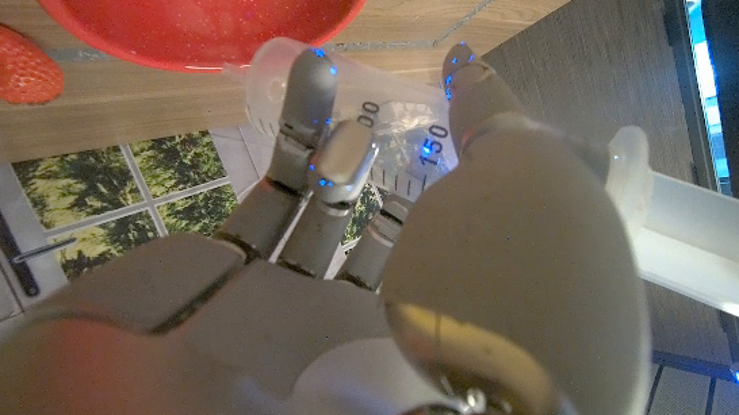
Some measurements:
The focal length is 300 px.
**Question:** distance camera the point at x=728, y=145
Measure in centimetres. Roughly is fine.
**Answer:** 111 centimetres

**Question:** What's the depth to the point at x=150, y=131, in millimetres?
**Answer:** 478 millimetres

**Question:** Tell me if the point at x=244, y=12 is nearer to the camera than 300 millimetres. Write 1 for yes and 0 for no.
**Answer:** 1

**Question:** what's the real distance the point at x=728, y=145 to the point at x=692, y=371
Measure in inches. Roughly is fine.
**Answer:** 44 inches

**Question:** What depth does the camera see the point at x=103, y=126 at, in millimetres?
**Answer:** 414 millimetres

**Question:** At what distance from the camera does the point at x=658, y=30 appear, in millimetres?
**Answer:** 1211 millimetres

